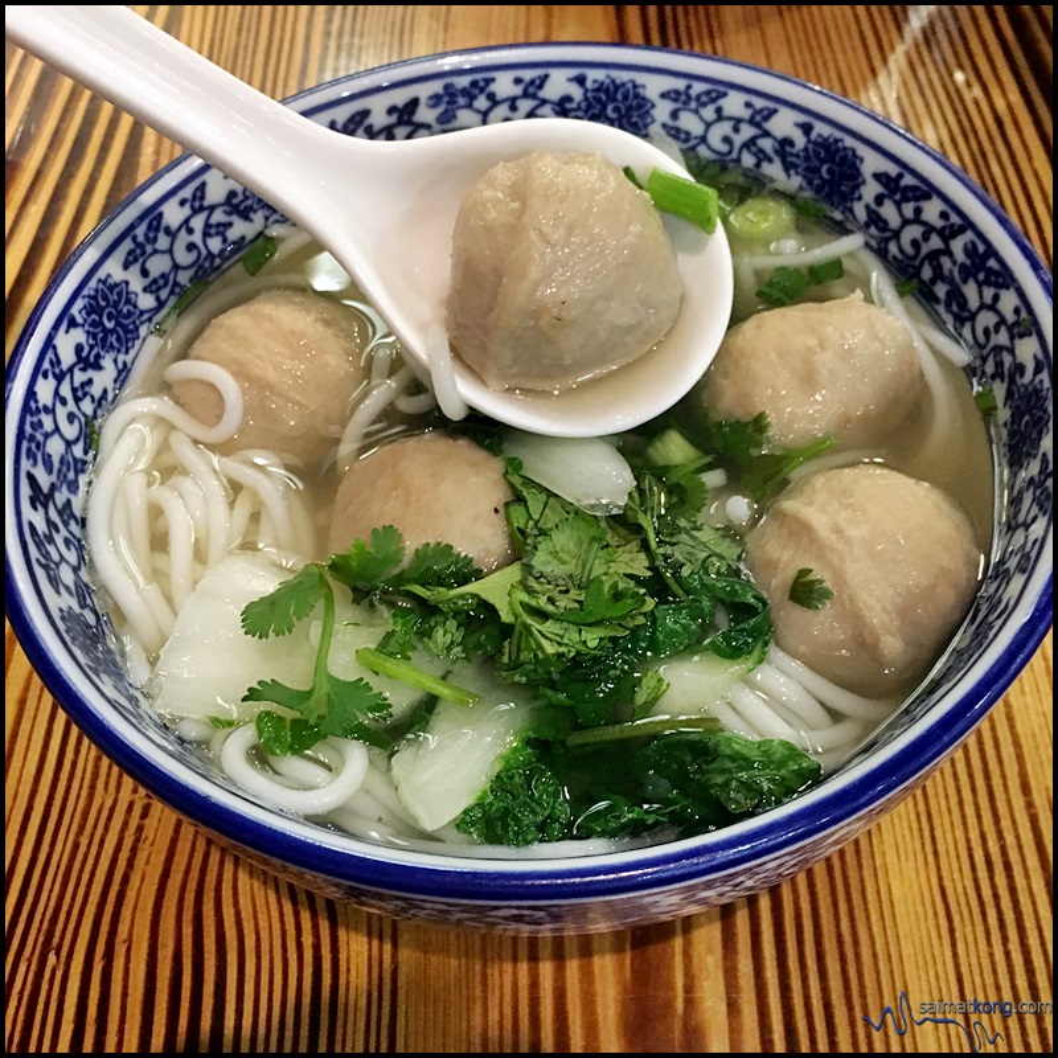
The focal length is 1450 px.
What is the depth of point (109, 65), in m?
0.260
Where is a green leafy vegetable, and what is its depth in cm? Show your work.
Position in the image: (694, 784)
Edge pixels: (573, 808), (813, 761)
Apparent size = √((813 − 573)² + (808 − 761)²) = 245 px
Physical size ≈ 4.1 cm
Depth = focal length × physical size ÷ apparent size = 1450 × 4.1 ÷ 245 = 24.3 cm
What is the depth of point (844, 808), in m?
0.208
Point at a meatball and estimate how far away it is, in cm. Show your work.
Position in the image: (560, 273)
Edge pixels: (491, 386), (620, 169)
Apparent size = √((620 − 491)² + (386 − 169)²) = 252 px
Physical size ≈ 4.5 cm
Depth = focal length × physical size ÷ apparent size = 1450 × 4.5 ÷ 252 = 25.9 cm
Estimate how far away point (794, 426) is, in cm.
27.6
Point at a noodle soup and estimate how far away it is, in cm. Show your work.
Position in the image: (537, 566)
Edge pixels: (101, 573), (987, 553)
Apparent size = √((987 − 101)² + (573 − 553)²) = 886 px
Physical size ≈ 15.7 cm
Depth = focal length × physical size ÷ apparent size = 1450 × 15.7 ÷ 886 = 25.7 cm
